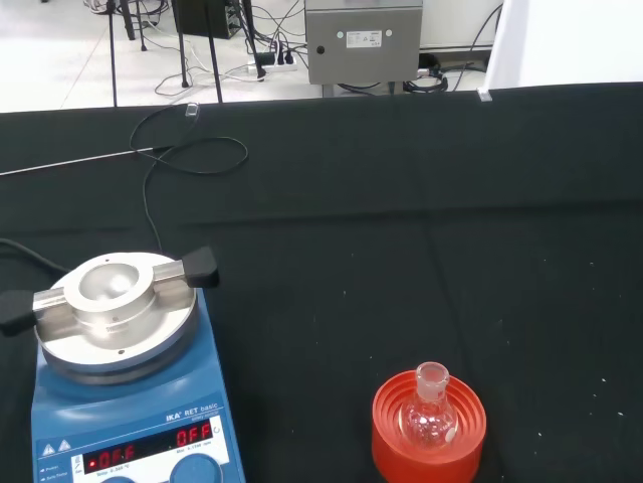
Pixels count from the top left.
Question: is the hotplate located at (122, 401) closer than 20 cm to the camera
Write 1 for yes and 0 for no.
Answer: 0

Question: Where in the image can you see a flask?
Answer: (428, 413)

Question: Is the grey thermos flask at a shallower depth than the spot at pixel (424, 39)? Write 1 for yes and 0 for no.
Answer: This image doesn't seem to have a grey thermos flask in it.

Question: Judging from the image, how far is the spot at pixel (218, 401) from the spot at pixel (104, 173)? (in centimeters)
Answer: 49.0 cm.

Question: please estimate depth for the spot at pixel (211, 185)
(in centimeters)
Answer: 86.6 cm.

